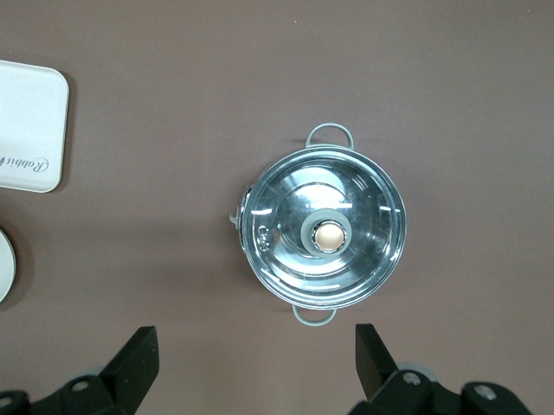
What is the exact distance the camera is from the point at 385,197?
1.808 feet

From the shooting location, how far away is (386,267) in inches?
21.80

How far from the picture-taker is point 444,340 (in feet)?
2.09

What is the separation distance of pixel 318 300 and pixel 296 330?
12.1 cm

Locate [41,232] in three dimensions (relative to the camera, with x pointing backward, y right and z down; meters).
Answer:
(-0.615, -0.440, 0.043)

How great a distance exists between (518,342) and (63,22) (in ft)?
3.36

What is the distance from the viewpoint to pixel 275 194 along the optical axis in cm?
58.7

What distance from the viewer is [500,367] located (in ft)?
2.11

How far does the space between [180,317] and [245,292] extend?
0.13 meters

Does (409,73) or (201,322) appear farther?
(201,322)

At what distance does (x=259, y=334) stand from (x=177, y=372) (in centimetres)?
17.4

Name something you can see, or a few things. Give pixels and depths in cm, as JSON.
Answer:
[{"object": "pot", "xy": [322, 228], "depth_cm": 48.0}]

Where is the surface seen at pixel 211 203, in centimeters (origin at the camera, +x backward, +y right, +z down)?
(-61.2, -12.3, -1.0)

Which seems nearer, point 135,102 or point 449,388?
point 135,102

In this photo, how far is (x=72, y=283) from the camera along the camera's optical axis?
624 millimetres

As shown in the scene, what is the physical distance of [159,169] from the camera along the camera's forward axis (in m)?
0.61

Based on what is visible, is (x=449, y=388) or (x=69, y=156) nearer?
(x=69, y=156)

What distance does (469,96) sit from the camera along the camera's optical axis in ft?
1.96
